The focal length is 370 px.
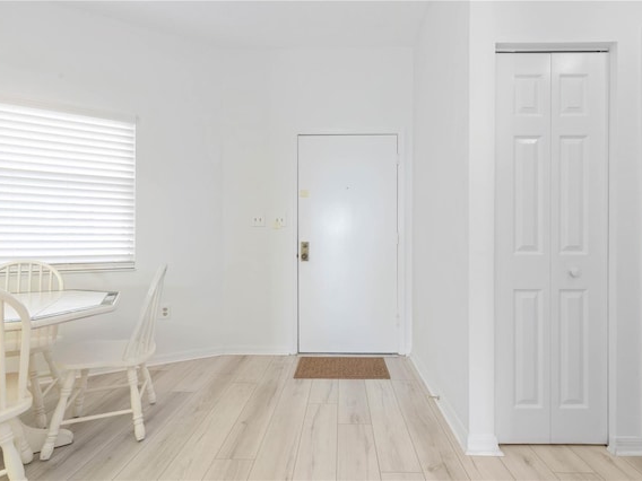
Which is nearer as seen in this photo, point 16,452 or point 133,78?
point 16,452

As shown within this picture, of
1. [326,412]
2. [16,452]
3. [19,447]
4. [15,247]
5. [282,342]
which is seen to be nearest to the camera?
[16,452]

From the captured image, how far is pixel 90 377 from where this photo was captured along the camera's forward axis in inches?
111

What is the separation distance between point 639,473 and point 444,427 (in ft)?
2.75

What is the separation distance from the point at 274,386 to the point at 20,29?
3145 millimetres

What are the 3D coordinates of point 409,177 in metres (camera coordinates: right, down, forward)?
(0.80, -0.57, 3.30)

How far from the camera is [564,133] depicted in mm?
1786

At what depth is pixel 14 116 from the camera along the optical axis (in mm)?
2676

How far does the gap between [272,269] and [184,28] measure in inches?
85.6

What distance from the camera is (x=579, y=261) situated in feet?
5.85

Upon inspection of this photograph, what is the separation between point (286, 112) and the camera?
3.37 metres

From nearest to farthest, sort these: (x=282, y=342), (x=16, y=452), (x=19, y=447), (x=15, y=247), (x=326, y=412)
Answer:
(x=16, y=452) < (x=19, y=447) < (x=326, y=412) < (x=15, y=247) < (x=282, y=342)

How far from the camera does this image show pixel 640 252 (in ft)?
5.68

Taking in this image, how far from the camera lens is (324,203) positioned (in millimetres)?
3342

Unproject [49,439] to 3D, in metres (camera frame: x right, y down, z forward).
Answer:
(-1.29, 0.95, 1.77)

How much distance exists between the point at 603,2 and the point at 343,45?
2.02m

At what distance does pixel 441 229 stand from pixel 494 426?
1.10 metres

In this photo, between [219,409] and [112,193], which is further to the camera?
[112,193]

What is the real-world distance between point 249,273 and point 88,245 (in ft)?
4.20

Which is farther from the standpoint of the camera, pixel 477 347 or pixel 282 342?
pixel 282 342

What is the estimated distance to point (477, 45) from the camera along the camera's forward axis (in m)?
1.76

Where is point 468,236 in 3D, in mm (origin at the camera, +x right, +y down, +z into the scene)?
(719, -19, 1773)

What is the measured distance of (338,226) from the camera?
3.33 metres
